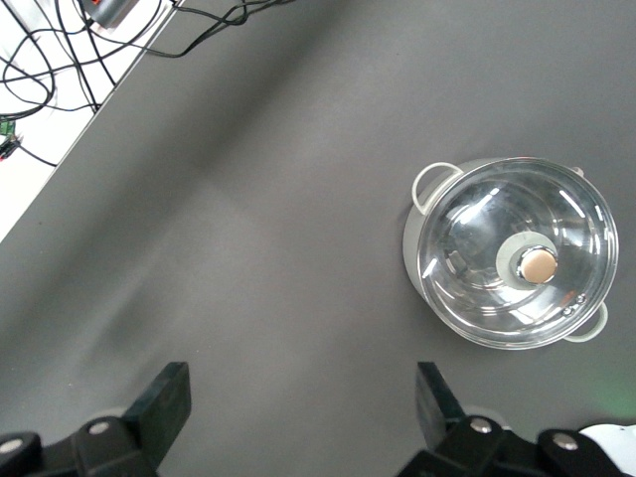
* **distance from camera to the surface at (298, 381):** 25.5 inches.
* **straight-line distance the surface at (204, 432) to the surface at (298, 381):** 7.8 inches.
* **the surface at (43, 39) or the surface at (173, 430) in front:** The surface at (173, 430).
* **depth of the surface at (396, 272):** 24.2 inches.
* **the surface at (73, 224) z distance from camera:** 25.2 inches.
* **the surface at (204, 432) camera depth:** 26.5 inches.
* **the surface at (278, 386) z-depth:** 25.7 inches.
